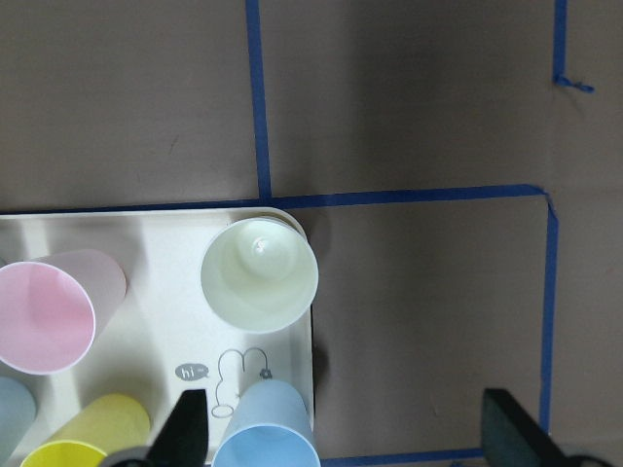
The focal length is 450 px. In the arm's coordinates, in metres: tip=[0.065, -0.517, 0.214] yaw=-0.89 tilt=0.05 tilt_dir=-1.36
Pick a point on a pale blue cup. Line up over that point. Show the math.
Pale blue cup: at (18, 409)
Spot straight below the gripper: (318, 268)
Offset right in the picture ≈ -0.246 m
Offset up in the picture ≈ -0.102 m
Picture right, in the arm's axes = (cos(yaw), sin(yaw)) = (cos(-0.89), sin(-0.89)) = (0.629, -0.777)
Picture up, in the arm's axes = (-sin(yaw), cos(yaw)) = (0.777, 0.629)
Move = offset right × picture right + offset up × picture up = -0.246 × (0.629, -0.777) + (-0.102) × (0.777, 0.629) = (-0.234, 0.127) m
Goal = tip + move = (0.065, -0.517) + (-0.234, 0.127) = (-0.169, -0.390) m
Distance to move = √((-0.234)² + 0.127²) = 0.266 m
Lined up before the move (within 0.02 m)? 0.266 ≥ 0.02, so no
